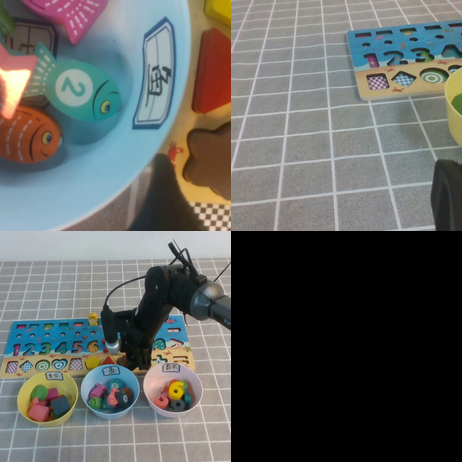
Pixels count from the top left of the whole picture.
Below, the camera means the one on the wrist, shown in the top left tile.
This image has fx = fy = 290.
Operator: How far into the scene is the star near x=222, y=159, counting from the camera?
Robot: roughly 5.1 in
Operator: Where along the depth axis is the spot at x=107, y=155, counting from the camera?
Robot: roughly 4.5 in
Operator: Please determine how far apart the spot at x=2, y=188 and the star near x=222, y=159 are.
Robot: roughly 3.6 in
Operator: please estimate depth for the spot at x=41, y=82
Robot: roughly 4.5 in
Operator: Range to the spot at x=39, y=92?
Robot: roughly 4.5 in
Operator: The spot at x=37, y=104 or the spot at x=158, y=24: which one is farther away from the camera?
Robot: the spot at x=37, y=104
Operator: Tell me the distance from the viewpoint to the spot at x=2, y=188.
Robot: roughly 4.4 in
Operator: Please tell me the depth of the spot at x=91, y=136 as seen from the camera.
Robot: roughly 5.1 in
